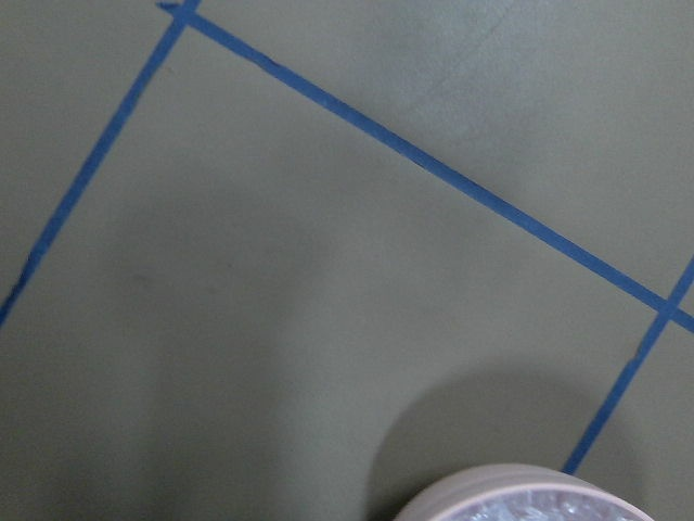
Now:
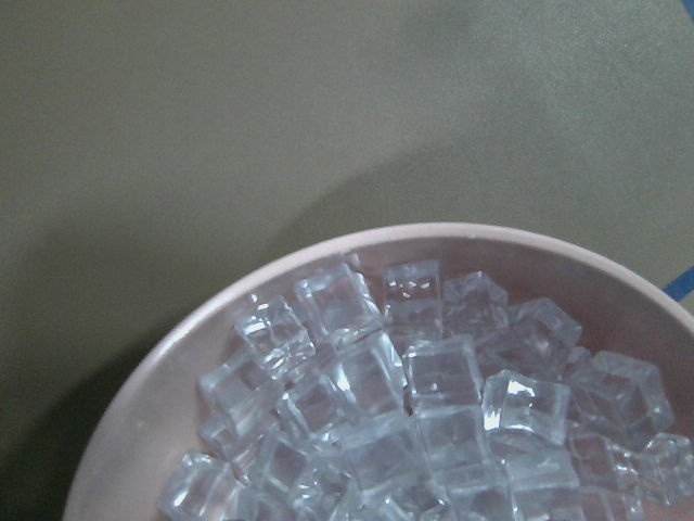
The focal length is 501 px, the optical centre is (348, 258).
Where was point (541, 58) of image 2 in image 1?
[475, 310]
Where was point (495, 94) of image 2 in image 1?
[458, 341]
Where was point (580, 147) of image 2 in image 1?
[520, 347]
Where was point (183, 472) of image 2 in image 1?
out of view
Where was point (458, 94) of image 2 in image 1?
[438, 351]
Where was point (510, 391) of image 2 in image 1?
out of view
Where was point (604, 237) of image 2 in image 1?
[557, 389]
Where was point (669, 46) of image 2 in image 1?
[545, 269]
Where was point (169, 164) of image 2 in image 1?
[296, 460]
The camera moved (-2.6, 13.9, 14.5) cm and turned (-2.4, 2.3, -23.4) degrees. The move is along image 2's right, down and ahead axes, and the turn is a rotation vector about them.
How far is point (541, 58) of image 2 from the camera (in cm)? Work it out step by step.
Same point in image 1: (475, 310)
Lens distortion: small
With the camera's turn undone = (475, 310) rotated by (2.4, -2.3, 23.4) degrees = (427, 331)
Shift in y = 331 - 58 = 273 px
Pixels from centre = 331 - 258 = 73 px
Depth = (focal length * move down - pixels from centre * move ahead) / shift = (501 * 13.9 - 73 * 14.5) / 273 = (6963.9 - 1058.5) / 273 = 5905.4 / 273 = 21.6 cm
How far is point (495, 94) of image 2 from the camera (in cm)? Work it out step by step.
Same point in image 1: (458, 341)
Lens distortion: small
With the camera's turn undone = (458, 341) rotated by (2.4, -2.3, 23.4) degrees = (400, 352)
Shift in y = 352 - 94 = 258 px
Pixels from centre = 352 - 258 = 94 px
Depth = (focal length * move down - pixels from centre * move ahead) / shift = (501 * 13.9 - 94 * 14.5) / 258 = (6963.9 - 1363) / 258 = 5600.9 / 258 = 21.7 cm
